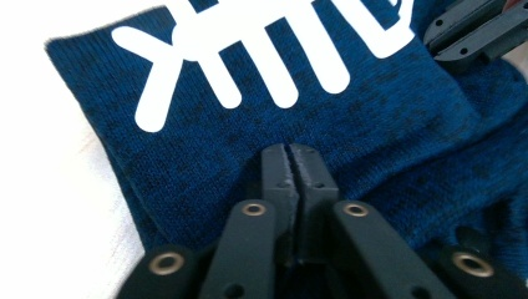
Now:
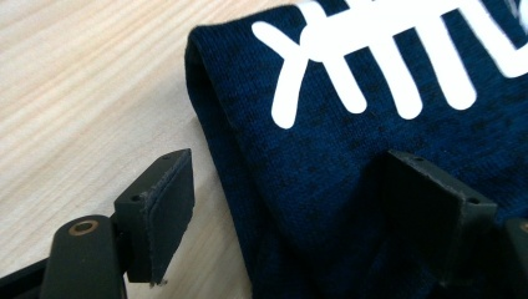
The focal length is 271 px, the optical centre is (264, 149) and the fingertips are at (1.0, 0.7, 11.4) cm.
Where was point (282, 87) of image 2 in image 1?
[148, 91]
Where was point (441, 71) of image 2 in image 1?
[313, 57]
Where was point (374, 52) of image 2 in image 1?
[246, 45]
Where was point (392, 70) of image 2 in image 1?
[265, 61]
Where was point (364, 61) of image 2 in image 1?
[237, 55]
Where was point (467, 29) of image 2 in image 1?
[337, 13]
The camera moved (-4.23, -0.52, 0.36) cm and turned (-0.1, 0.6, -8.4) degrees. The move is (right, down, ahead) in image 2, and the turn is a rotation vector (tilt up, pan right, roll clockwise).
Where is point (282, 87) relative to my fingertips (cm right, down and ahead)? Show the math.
Match in image 1: (148, 91)
Lens distortion: small
With the camera's turn undone = (148, 91) rotated by (0.1, -0.6, 8.4) degrees = (154, 74)
Shift in x = 154 - 282 = -128 px
Pixels from centre = 154 - 264 = -110 px
Depth = (focal length · move right - pixels from centre · move ahead) / shift = (271 · (-4.23) - (-110) · 0.36) / (-128) = (-1146.33 - (-39.6)) / (-128) = -1106.73 / (-128) = 8.6 cm
Right of the camera = (x - centre x) · depth / focal length = (282 - 264) · 8.6 / 271 = 0.6 cm
Down from the camera = (y - centre y) · depth / focal length = (87 - 149) · 8.6 / 271 = -2.0 cm
Offset = (right, down, depth) - fingertips = (0.6, -2.0, 8.6) - (1.0, 0.7, 11.4) = (-0.4, -2.7, -2.8) cm
Between the fingers? no
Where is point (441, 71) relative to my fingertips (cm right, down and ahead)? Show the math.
Match in image 1: (313, 57)
Lens distortion: small
With the camera's turn undone = (313, 57) rotated by (0.1, -0.6, 8.4) degrees = (323, 65)
Shift in x = 323 - 441 = -118 px
Pixels from centre = 323 - 264 = 59 px
Depth = (focal length · move right - pixels from centre · move ahead) / shift = (271 · (-4.23) - 59 · 0.36) / (-118) = (-1146.33 - 21.24) / (-118) = -1167.57 / (-118) = 9.9 cm
Right of the camera = (x - centre x) · depth / focal length = (441 - 264) · 9.9 / 271 = 6.5 cm
Down from the camera = (y - centre y) · depth / focal length = (71 - 149) · 9.9 / 271 = -2.8 cm
Offset = (right, down, depth) - fingertips = (6.5, -2.8, 9.9) - (1.0, 0.7, 11.4) = (5.5, -3.5, -1.5) cm
Between the fingers? no
